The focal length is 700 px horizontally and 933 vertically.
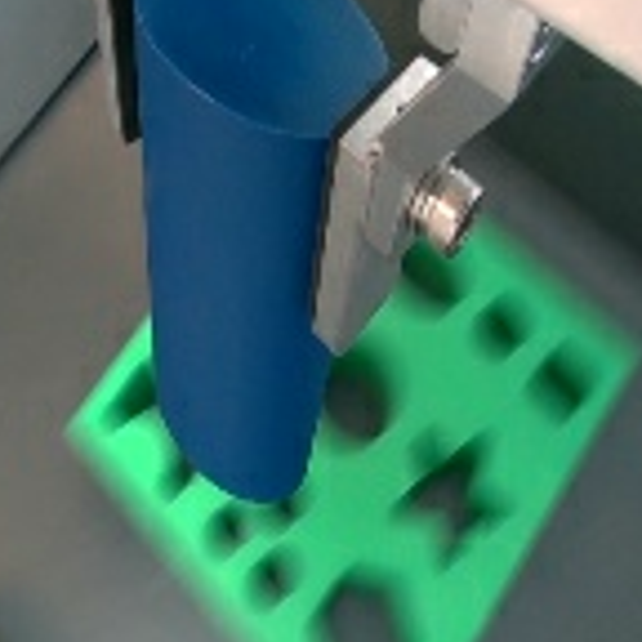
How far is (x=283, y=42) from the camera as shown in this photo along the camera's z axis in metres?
0.13

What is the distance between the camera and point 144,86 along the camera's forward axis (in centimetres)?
12.8

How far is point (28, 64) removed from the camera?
0.51 m

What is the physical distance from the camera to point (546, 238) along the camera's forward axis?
0.49 meters

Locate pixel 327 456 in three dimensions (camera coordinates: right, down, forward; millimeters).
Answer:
(3, 58, 398)

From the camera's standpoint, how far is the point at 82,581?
423 millimetres

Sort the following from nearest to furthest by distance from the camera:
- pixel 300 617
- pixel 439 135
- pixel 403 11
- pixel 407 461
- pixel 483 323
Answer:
pixel 439 135 → pixel 300 617 → pixel 407 461 → pixel 483 323 → pixel 403 11

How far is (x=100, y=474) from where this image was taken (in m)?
0.44

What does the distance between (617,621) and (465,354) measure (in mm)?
142

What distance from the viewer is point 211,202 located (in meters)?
0.13

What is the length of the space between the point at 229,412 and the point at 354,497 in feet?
0.79

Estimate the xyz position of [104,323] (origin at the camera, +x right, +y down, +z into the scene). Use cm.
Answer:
(-15.2, 0.1, 47.5)

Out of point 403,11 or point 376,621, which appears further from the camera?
point 403,11

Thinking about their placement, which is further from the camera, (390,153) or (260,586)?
(260,586)

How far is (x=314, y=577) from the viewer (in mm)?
379

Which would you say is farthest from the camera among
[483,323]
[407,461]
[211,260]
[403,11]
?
[403,11]

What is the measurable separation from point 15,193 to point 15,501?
0.18 meters

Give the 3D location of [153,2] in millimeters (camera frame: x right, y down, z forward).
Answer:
(-31, -44, 126)

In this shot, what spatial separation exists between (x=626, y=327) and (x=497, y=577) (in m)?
0.17

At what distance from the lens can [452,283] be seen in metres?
0.45

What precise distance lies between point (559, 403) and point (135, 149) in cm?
32.1

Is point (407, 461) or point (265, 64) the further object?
point (407, 461)

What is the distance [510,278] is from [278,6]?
320mm
